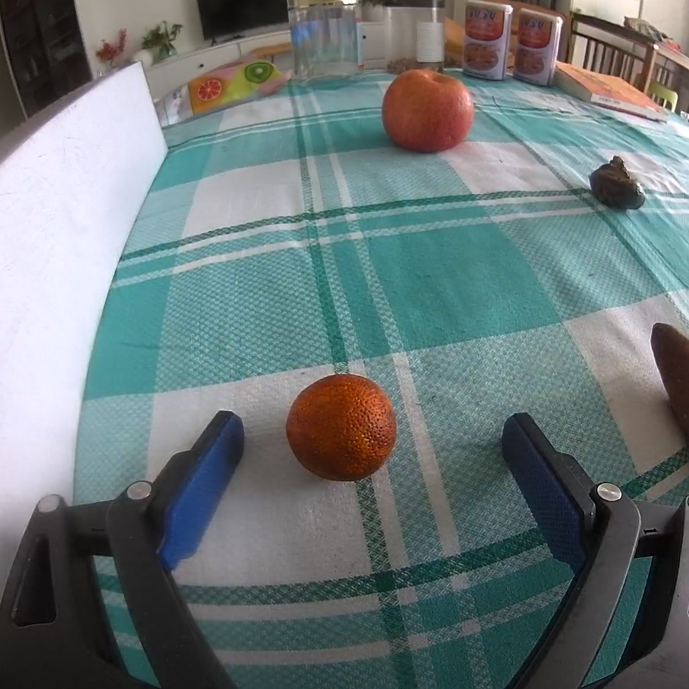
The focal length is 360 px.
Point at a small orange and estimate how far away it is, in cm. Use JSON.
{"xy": [340, 428], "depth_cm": 9.1}
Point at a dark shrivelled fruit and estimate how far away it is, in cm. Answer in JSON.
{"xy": [618, 182], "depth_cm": 18.0}
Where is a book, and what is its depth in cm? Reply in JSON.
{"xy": [611, 91], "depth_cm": 36.9}
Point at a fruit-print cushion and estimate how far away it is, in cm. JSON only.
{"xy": [235, 82], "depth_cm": 32.4}
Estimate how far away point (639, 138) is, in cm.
30.3
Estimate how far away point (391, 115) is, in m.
0.22
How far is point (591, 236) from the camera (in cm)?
17.7
